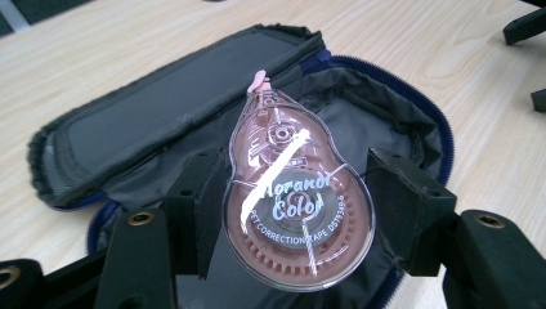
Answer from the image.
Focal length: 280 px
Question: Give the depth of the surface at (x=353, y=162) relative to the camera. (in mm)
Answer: approx. 200 mm

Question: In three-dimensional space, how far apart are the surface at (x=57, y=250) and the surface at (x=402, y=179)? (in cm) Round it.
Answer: approx. 20 cm

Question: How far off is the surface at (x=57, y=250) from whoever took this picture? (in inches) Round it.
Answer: approx. 7 in

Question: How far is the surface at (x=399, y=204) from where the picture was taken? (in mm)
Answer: approx. 83 mm

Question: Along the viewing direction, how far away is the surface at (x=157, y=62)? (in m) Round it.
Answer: approx. 0.27 m

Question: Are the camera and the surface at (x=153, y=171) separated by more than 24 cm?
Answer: no

